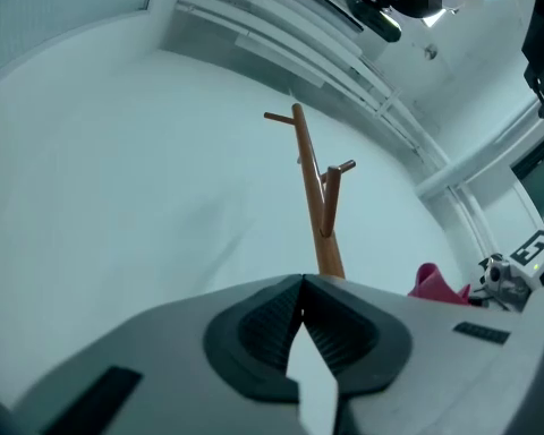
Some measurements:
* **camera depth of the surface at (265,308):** 3 inches
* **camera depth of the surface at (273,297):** 3 inches
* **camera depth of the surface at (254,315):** 3 inches
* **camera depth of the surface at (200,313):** 3 inches
